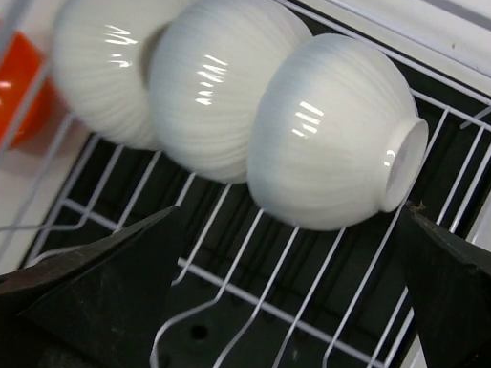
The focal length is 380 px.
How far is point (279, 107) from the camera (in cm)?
18.4
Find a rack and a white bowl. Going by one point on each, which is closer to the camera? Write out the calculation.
Rack: at (391, 344), depth ≈ 27.2 cm
White bowl: at (339, 135), depth ≈ 18.2 cm
Compare the depths: 18.2 < 27.2
Closer: white bowl
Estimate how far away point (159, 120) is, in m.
0.205
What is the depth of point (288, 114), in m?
0.183
